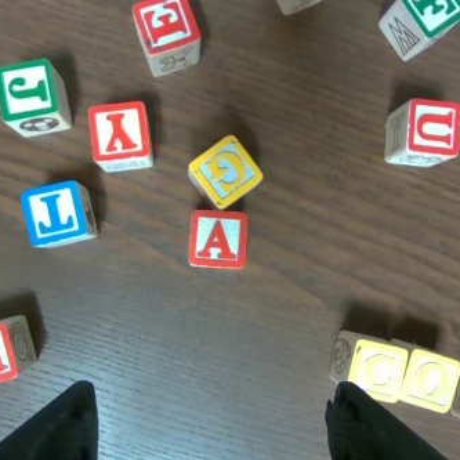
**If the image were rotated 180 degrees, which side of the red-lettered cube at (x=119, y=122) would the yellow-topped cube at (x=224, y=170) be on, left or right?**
Left.

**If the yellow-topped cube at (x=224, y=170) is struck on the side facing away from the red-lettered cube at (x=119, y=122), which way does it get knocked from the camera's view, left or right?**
Left.

